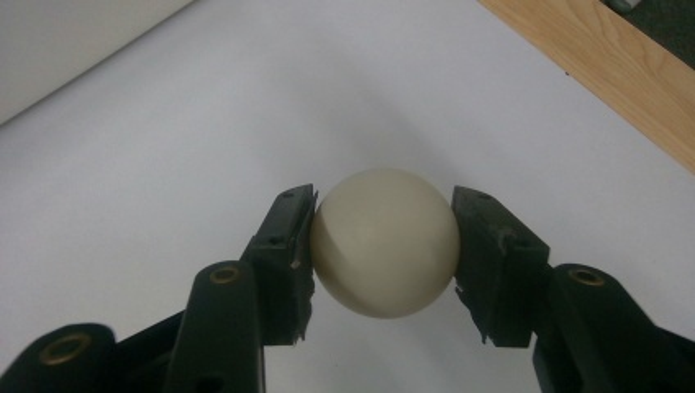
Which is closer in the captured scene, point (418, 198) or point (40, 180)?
point (418, 198)

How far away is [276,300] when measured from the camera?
74mm

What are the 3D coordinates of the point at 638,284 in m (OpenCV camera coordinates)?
(0.174, 0.053, 0.211)

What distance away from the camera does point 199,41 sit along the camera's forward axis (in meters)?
0.242

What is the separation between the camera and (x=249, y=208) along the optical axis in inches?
8.40

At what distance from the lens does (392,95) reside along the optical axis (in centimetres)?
23.8

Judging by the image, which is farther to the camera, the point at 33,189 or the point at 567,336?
the point at 33,189

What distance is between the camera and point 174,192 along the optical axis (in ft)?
0.701

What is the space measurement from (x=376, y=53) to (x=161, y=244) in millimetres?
185

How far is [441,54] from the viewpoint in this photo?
0.818ft

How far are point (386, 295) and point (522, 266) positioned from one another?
0.029 metres

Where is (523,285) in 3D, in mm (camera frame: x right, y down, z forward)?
(36, 18, 72)

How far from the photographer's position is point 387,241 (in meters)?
0.075

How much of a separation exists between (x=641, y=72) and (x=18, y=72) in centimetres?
41.8

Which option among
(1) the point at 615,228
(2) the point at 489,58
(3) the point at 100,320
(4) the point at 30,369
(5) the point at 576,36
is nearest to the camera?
(4) the point at 30,369

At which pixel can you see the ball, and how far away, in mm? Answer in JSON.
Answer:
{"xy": [386, 241], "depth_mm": 75}

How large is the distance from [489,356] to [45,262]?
0.835 ft

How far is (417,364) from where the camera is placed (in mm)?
195
